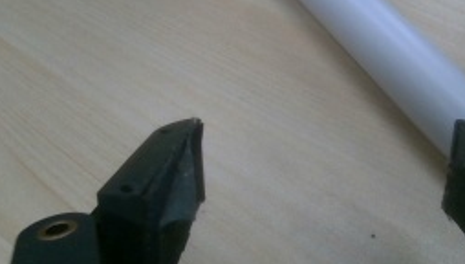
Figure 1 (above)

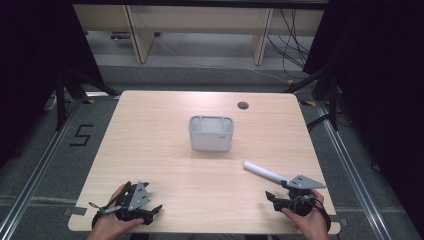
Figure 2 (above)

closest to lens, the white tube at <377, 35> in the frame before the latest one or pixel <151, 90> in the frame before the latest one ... the white tube at <377, 35> in the frame before the latest one
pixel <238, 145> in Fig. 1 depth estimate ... 16 cm
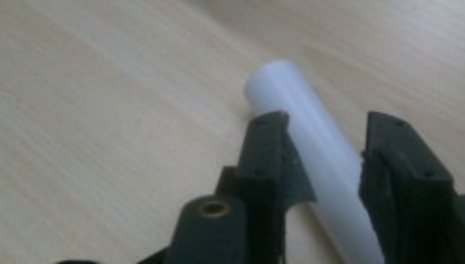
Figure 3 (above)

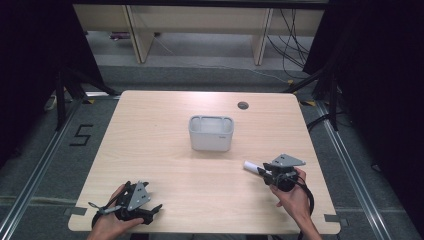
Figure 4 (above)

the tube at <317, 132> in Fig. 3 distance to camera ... 14 cm
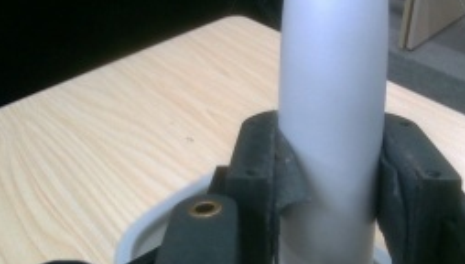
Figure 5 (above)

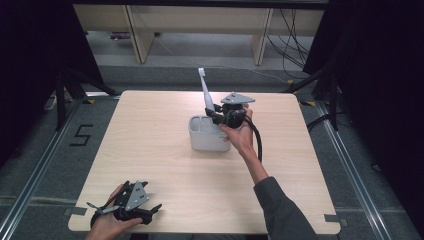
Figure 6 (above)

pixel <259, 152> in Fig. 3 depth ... 8 cm
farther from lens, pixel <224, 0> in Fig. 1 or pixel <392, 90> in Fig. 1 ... pixel <224, 0> in Fig. 1
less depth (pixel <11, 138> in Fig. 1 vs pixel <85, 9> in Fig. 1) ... pixel <11, 138> in Fig. 1
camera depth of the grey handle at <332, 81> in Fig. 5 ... 8 cm
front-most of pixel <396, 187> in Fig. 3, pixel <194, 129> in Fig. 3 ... pixel <396, 187> in Fig. 3
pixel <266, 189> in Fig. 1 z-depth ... 15 cm
